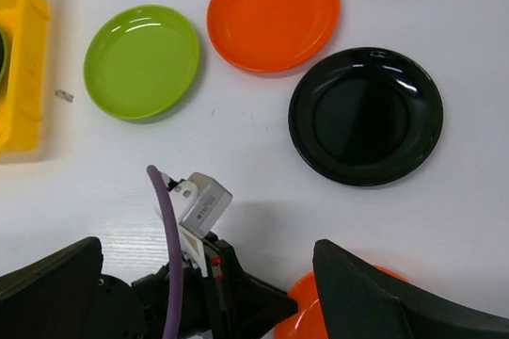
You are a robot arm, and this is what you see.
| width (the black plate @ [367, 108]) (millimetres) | 150 |
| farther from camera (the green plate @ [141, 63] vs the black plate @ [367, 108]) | green plate |
